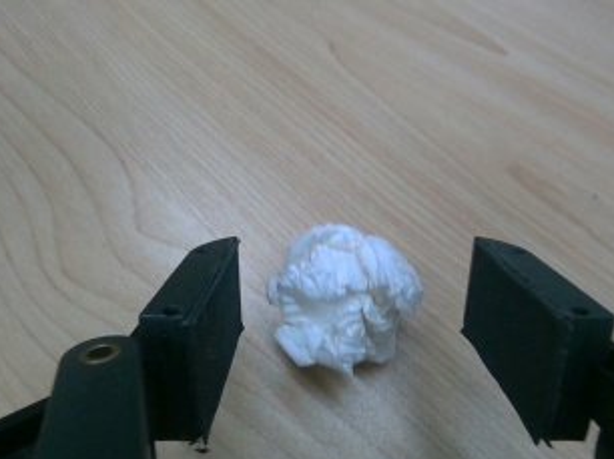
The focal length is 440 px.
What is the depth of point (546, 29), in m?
0.195
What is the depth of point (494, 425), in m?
0.113
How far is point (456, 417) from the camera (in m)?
0.114
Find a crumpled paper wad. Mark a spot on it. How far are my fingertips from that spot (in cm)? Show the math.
Where the fingertips would meet: pixel (352, 273), depth ~ 11.2 cm
Crumpled paper wad: pixel (346, 297), depth ~ 9.9 cm
Forward = object depth - fingertip depth = 9.9 - 11.2 = -1.3 cm
Right of the fingertips ~ -0.2 cm
Down from the fingertips ~ 0.4 cm
Straight-line distance = sqrt(forward**2 + right**2 + down**2) = sqrt((-1.3)**2 + (-0.2)**2 + 0.4**2) = 1.4 cm
